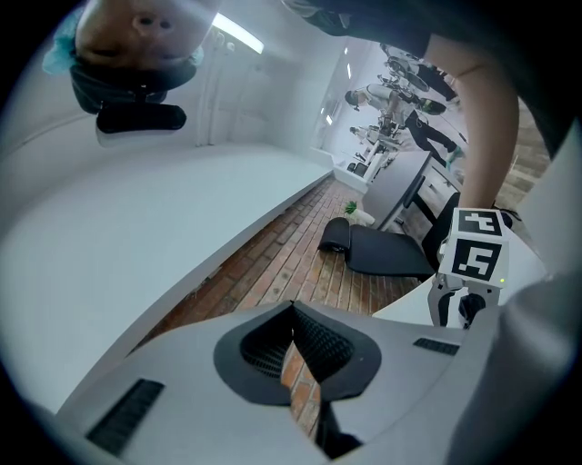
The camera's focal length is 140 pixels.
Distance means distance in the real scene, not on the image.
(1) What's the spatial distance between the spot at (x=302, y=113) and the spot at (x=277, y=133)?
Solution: 64.7 cm
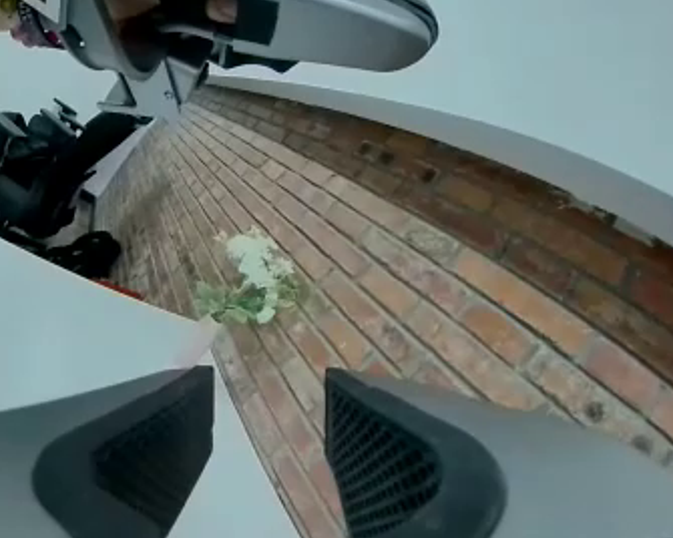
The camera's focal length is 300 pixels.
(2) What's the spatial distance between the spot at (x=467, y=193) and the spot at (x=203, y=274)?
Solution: 70.1 cm
